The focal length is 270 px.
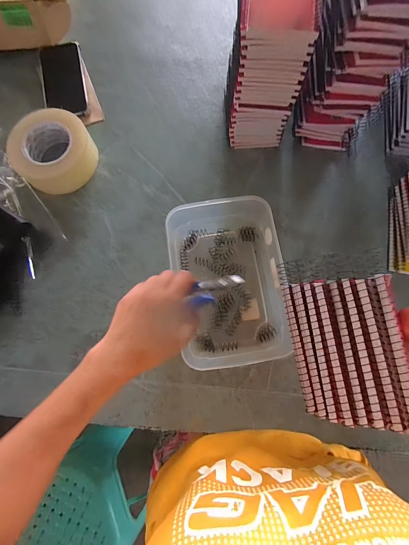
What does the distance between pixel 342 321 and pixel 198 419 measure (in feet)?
0.88

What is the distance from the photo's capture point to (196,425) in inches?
15.92

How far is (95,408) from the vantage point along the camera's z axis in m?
0.24

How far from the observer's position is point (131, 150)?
50.7 cm

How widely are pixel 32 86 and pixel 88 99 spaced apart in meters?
0.15

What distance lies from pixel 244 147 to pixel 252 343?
0.35 m

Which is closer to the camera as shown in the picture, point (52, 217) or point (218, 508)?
point (218, 508)

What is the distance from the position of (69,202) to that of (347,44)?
1.550 feet

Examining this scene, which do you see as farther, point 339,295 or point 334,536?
point 339,295

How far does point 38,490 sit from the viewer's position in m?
0.23

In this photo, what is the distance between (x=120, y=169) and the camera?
0.50m

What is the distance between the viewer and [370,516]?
189 mm

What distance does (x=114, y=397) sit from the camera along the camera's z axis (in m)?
0.41

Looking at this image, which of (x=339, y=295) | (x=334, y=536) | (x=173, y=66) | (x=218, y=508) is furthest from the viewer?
(x=173, y=66)

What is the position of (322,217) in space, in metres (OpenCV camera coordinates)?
(0.206, -0.095, 0.475)

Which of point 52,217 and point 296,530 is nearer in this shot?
point 296,530

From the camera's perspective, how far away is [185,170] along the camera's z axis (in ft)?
1.63

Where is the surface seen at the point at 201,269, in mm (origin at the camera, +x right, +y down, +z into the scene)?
(-5, -5, 435)

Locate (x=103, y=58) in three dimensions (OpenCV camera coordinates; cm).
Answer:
(-20.8, -44.0, 56.0)

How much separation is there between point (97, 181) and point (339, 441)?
1.890 ft

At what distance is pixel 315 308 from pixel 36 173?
479 millimetres

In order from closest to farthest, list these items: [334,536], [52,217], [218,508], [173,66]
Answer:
[334,536] < [218,508] < [52,217] < [173,66]

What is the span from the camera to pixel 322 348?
0.26 m
